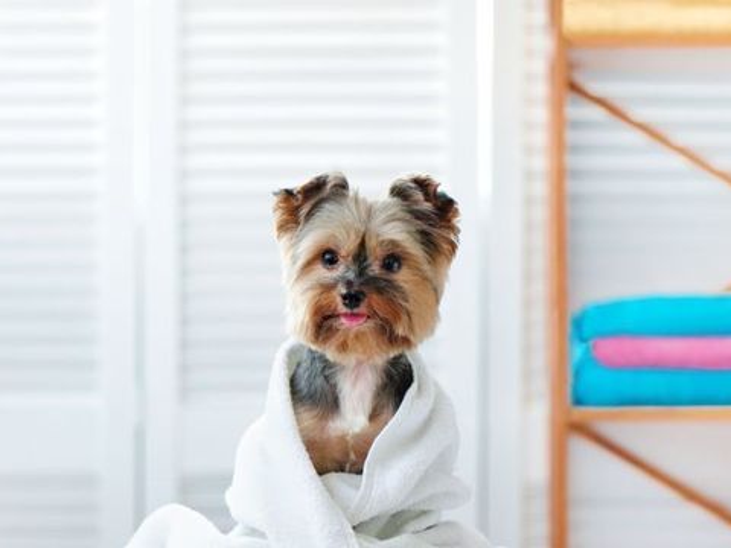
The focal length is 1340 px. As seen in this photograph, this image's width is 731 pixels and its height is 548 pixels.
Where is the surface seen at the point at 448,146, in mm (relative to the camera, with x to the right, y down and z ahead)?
(145, -223, 2354)

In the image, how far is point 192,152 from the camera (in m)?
2.37

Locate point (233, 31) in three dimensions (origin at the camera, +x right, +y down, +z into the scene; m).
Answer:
(-0.23, -0.43, 2.37)

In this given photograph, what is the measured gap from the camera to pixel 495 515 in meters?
2.36

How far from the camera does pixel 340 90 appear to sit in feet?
7.80

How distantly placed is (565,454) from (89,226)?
3.03 feet

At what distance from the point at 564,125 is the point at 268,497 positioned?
2.67ft

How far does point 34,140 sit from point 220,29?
387 millimetres

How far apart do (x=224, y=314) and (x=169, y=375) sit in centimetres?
14

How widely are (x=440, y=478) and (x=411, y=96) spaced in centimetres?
80

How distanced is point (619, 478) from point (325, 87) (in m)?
0.87

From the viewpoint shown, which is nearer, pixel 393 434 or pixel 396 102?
pixel 393 434

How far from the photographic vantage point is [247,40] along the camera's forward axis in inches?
93.4

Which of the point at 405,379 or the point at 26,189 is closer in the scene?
the point at 405,379

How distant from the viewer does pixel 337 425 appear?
71.0 inches

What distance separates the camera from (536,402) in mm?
2385

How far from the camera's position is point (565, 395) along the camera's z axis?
2155 millimetres

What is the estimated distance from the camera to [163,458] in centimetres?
235

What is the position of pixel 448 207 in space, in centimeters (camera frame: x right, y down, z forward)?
(11, -9, 184)

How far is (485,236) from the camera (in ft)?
7.78
